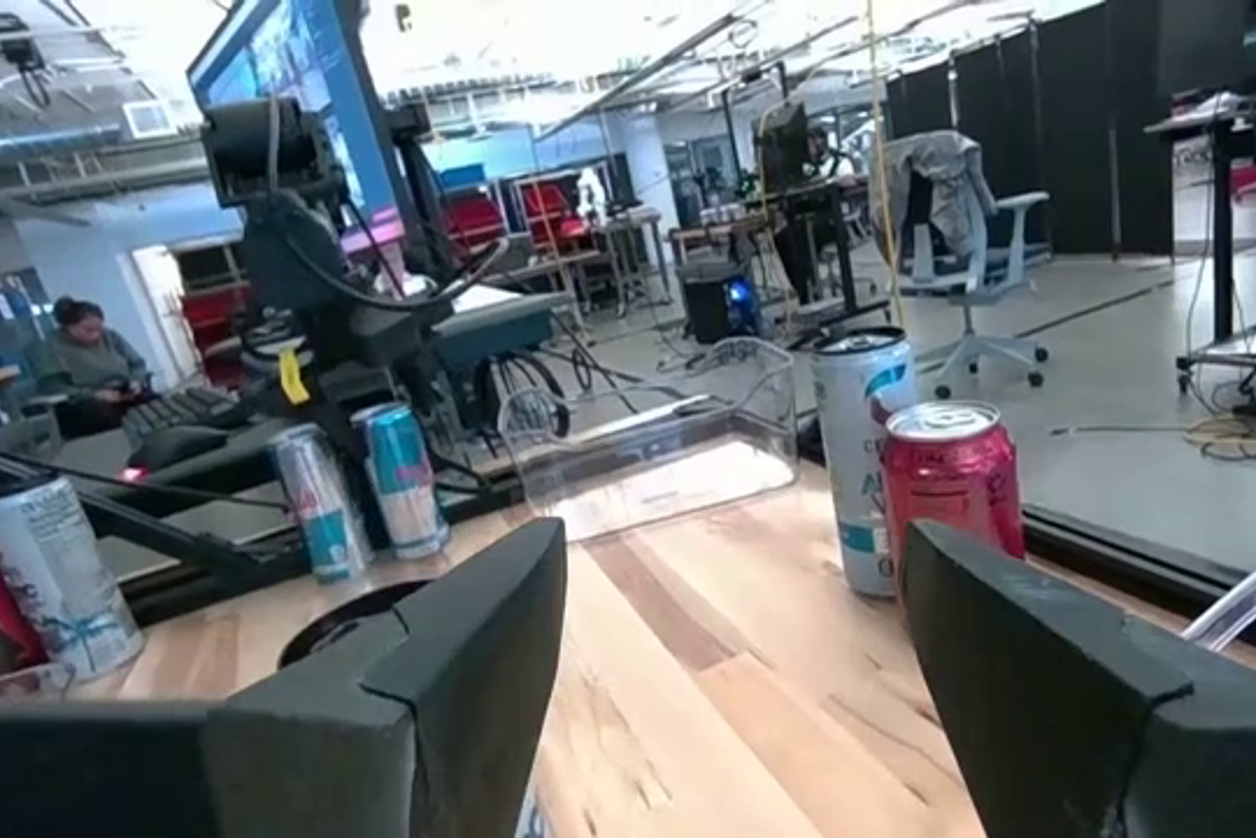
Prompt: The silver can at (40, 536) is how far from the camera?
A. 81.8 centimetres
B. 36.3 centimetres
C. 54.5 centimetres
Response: C

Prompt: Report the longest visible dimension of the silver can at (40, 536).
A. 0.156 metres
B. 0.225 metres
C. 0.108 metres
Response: A

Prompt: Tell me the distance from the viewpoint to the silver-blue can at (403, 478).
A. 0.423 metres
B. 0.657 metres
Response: B

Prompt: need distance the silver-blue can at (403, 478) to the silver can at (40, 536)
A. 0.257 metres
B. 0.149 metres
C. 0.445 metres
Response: A

